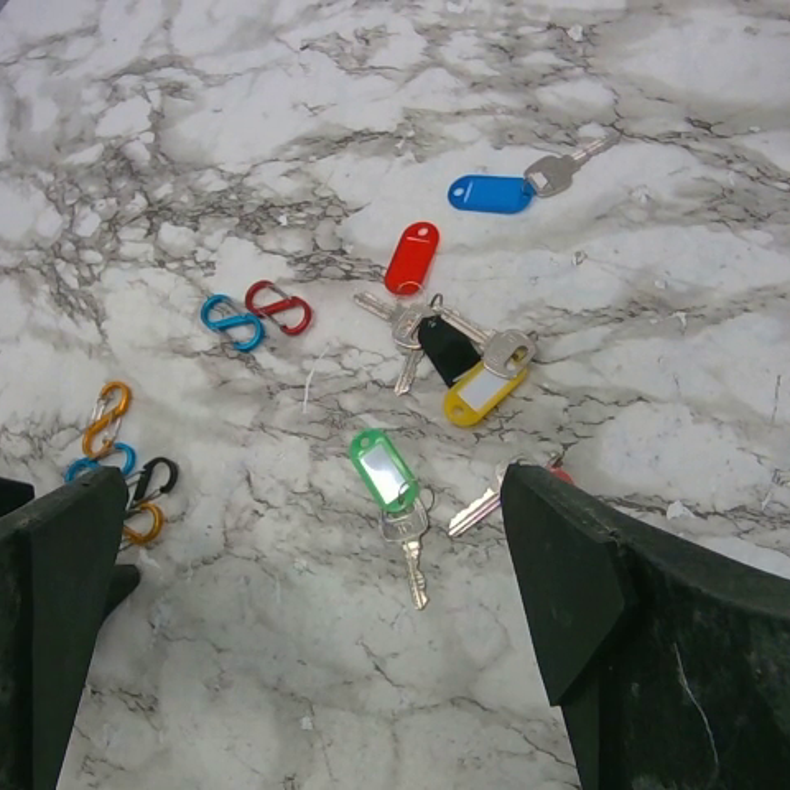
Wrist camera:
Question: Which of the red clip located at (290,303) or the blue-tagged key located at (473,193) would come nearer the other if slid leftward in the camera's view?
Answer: The blue-tagged key.

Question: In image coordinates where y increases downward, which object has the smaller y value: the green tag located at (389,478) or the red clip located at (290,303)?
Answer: The red clip.

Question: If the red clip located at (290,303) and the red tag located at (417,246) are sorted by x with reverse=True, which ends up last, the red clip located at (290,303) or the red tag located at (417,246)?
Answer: The red clip.

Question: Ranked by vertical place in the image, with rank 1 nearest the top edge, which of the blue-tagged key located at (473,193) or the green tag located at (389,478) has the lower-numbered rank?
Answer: The blue-tagged key.

